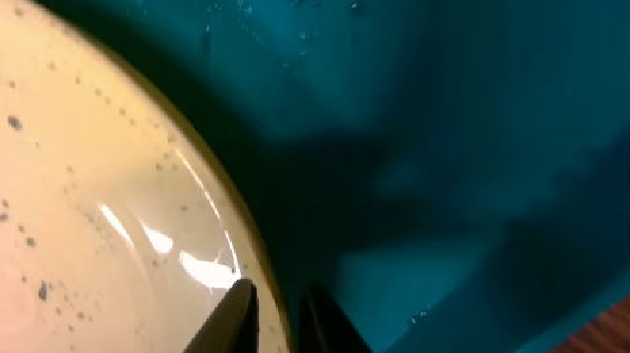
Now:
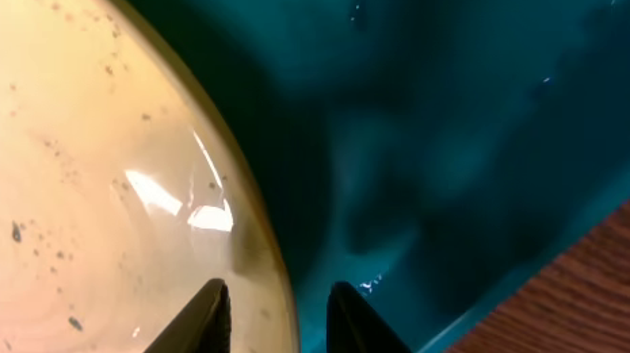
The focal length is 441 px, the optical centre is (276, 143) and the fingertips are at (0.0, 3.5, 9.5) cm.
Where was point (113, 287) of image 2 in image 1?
[125, 350]
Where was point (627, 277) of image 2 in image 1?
out of view
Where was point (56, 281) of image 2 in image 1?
[71, 339]
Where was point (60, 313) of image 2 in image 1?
out of view
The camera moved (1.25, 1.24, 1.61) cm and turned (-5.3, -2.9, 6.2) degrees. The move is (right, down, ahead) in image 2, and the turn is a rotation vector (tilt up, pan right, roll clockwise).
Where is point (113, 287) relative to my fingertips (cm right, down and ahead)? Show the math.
In image 1: (125, 350)
Lens distortion: small
Corrected for the turn = (125, 350) rotated by (5.3, 2.9, -6.2) degrees = (175, 313)
Parallax in x = 175 − 113 = 62 px
Pixels from centre = 175 − 276 = -101 px
Depth = (focal length × move right − pixels from centre × move ahead) / parallax = (441 × 1.25 − (-101) × 1.61) / 62 = (551.25 − (-162.61)) / 62 = 713.86 / 62 = 11.5 cm
Right of the camera = (x − centre x) × depth / focal length = (113 − 276) × 11.5 / 441 = -4.3 cm
Down from the camera = (y − centre y) × depth / focal length = (287 − 143) × 11.5 / 441 = 3.8 cm
From the fingertips = (right, down, depth) − fingertips = (-4.3, 3.8, 11.5) − (0.0, 3.5, 9.5) = (-4.3, 0.3, 2.0) cm
Would the fingertips close on that exact spot? no
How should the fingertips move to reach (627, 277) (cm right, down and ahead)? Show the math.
In image 1: out of view, so can't triangulate
Depth ≈ 9.5 cm
Right of the camera ≈ 7.7 cm
Down from the camera ≈ 3.0 cm
From the fingertips = (right, down, depth) − fingertips = (7.7, 3.0, 9.5) − (0.0, 3.5, 9.5) = (7.7, -0.5, 0.0) cm
Would the fingertips close on that exact spot? no
